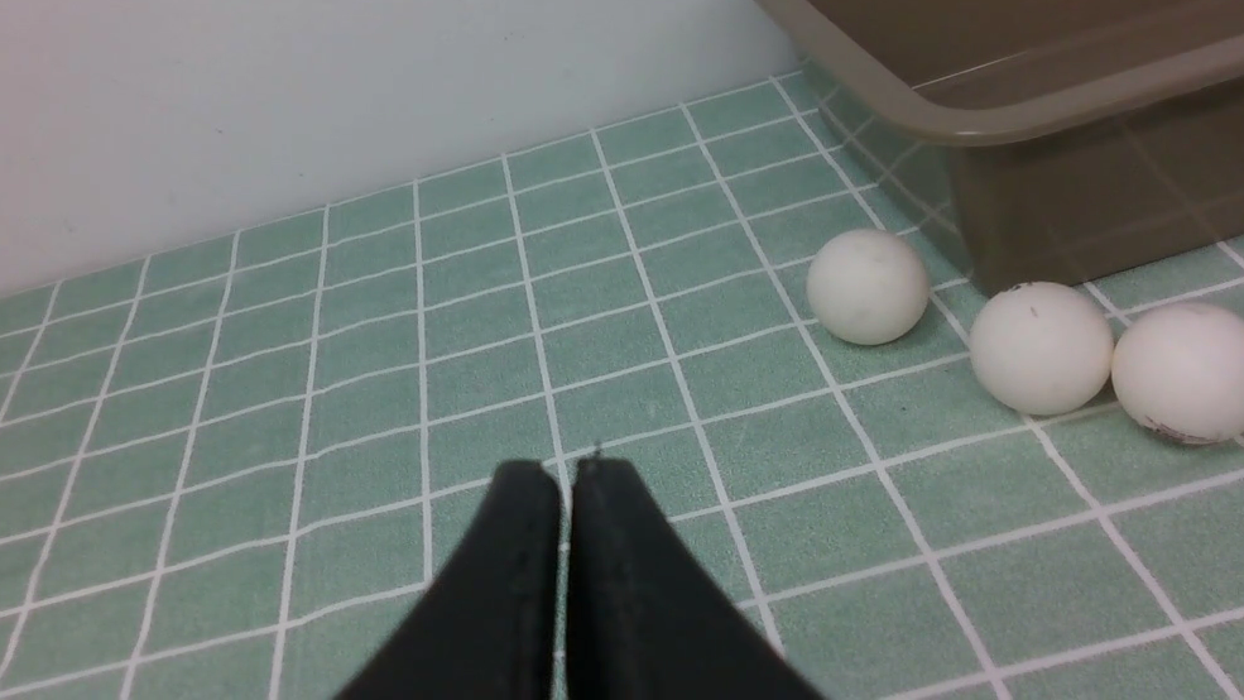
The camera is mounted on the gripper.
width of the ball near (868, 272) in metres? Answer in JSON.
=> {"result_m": 0.040}
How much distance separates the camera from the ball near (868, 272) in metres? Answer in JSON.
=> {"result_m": 0.378}
